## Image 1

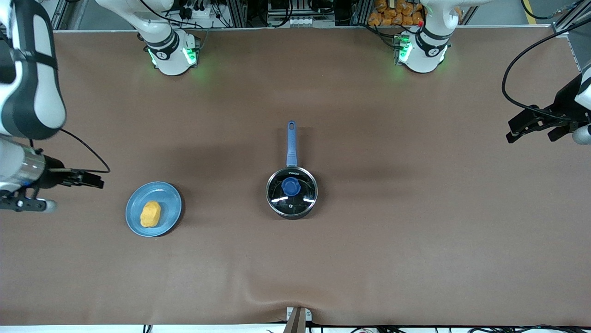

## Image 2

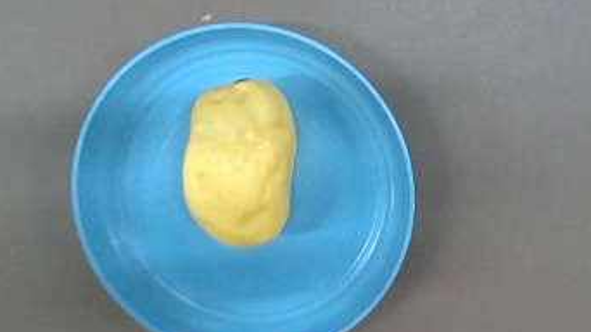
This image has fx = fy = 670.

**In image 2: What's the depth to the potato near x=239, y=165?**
35 centimeters

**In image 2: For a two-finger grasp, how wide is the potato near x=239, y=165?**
6 centimeters

